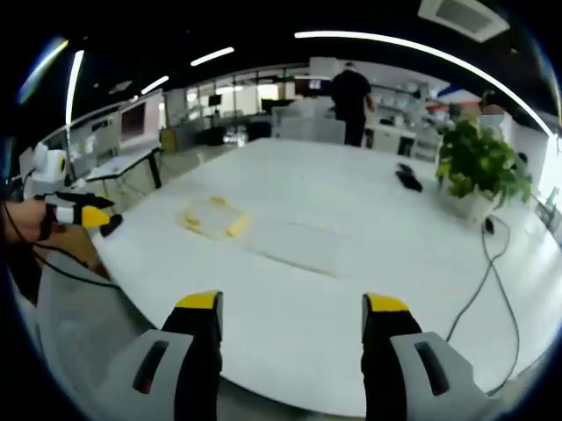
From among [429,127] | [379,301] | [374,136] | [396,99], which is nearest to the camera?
[379,301]

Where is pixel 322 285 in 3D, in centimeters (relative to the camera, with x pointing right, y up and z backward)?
(5.3, -11.2, -27.1)

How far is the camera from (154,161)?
2.363ft

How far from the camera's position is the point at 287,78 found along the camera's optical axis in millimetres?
4344

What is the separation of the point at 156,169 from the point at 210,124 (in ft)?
15.010

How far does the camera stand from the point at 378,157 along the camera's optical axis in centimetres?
86.8

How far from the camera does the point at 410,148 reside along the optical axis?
2.377 metres

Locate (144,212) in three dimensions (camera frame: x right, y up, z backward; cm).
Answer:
(-44.2, 0.3, -44.7)

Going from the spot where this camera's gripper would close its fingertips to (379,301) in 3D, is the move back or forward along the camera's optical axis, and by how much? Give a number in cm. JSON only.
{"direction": "back", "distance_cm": 4.2}

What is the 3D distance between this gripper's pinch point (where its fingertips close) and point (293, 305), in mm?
137

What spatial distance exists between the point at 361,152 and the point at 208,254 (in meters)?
0.933

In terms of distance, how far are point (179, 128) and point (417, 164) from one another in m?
5.139

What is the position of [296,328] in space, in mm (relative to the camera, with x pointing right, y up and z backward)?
(10, -151, -212)

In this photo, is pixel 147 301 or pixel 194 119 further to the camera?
pixel 194 119

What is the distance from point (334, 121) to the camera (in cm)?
111.2

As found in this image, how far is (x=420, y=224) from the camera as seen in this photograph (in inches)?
15.39

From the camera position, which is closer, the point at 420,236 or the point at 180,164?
the point at 420,236

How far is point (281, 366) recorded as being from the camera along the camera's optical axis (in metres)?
0.166

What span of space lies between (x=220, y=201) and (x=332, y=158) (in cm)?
55.8

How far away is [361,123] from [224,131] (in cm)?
375.7

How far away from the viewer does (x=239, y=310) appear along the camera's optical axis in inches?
9.18

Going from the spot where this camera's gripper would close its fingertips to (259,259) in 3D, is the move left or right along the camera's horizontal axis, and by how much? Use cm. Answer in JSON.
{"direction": "left", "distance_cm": 6.2}

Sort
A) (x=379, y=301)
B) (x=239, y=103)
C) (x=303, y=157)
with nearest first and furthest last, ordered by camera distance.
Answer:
(x=379, y=301) < (x=303, y=157) < (x=239, y=103)

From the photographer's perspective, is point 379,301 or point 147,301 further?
point 147,301

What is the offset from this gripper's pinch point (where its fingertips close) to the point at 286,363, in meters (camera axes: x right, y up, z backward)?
(-0.013, -0.124, -0.042)

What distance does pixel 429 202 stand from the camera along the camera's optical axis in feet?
1.594

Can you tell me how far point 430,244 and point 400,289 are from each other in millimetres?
170
